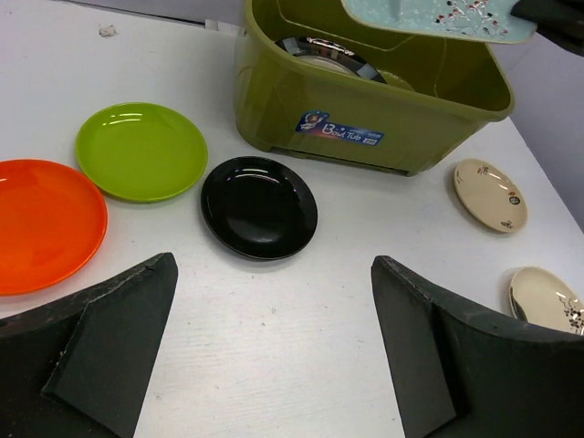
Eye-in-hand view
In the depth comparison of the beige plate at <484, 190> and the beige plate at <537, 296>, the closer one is the beige plate at <537, 296>.
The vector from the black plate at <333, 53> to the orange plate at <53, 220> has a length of 48.5 cm.
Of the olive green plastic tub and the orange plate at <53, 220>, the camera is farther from the olive green plastic tub.
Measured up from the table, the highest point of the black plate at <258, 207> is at 1.6 cm.
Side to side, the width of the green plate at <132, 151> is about 15.0 cm.
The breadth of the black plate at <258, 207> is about 15.0 cm.
